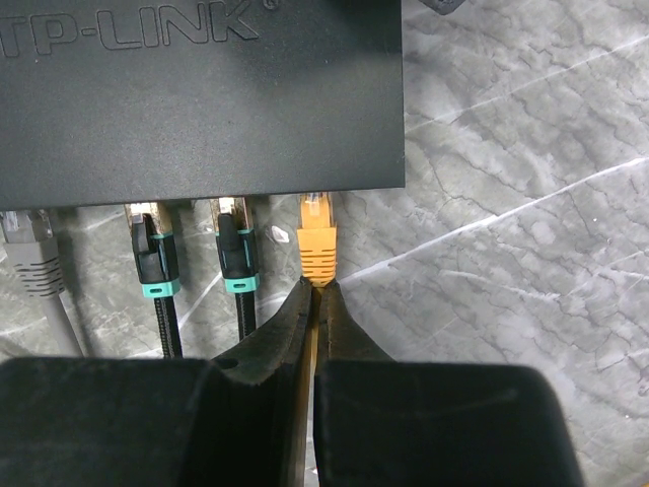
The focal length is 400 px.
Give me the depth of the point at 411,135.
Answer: Approximately 0.141 m.
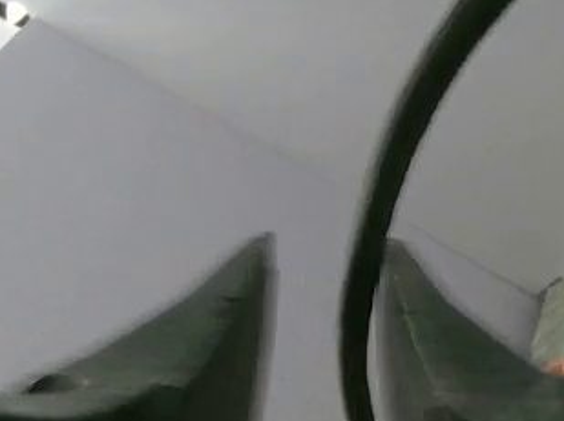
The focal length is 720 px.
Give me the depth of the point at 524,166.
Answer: Approximately 0.907 m.
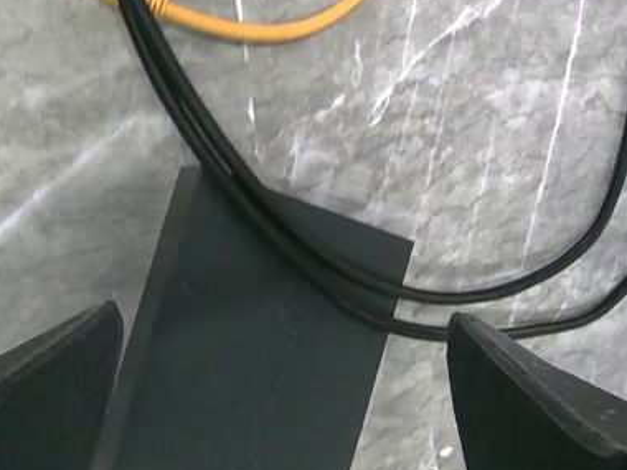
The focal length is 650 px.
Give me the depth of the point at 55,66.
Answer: Approximately 0.226 m.
